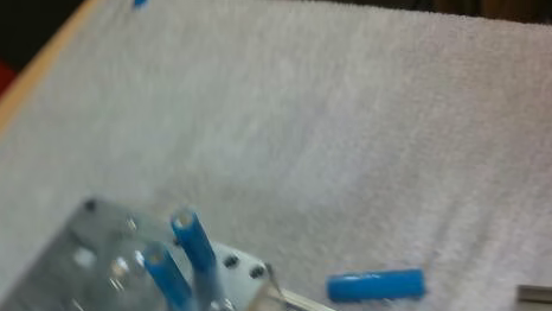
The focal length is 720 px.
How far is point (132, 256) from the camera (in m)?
0.530
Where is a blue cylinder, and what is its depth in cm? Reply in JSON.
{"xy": [400, 284], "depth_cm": 49.2}
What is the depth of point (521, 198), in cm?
51.9
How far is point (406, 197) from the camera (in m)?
0.552
